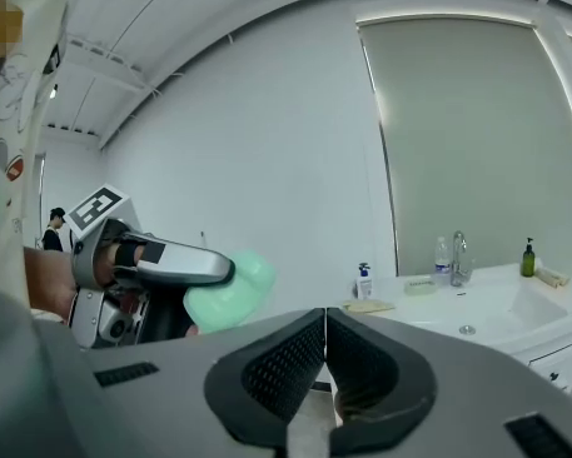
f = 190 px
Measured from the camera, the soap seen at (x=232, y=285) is 16 centimeters away.
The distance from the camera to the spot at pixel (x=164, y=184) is 161 centimeters.
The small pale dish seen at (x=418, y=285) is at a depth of 67 centimeters.
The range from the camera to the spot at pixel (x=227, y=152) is 122 centimeters.
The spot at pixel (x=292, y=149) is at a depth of 100 centimeters.
